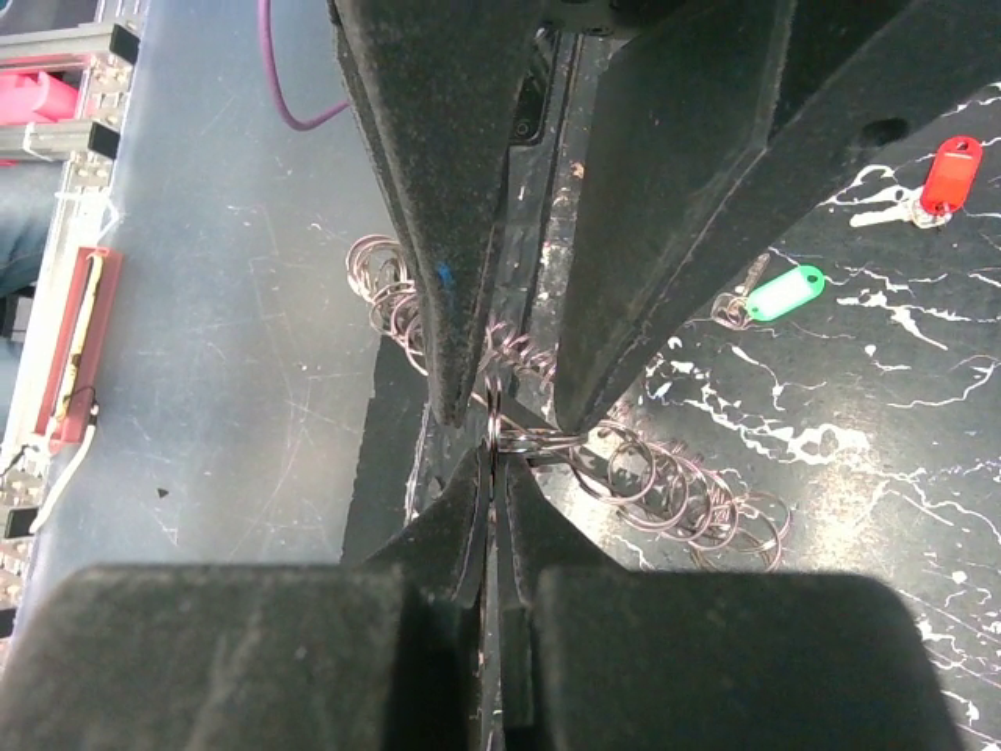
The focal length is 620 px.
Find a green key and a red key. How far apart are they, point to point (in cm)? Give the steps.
Green key: pixel (790, 290), depth ≈ 38.7 cm
Red key: pixel (957, 160), depth ≈ 35.9 cm
Offset in the image plane ≈ 11.4 cm
Depth offset = 38.7 - 35.9 = 2.8 cm
Straight-line distance = √(offset in the image plane² + depth offset²) = √(11.4² + 2.8²) = 11.7 cm
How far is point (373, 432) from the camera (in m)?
0.497
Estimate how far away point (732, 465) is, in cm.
39.3
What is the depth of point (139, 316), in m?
0.619
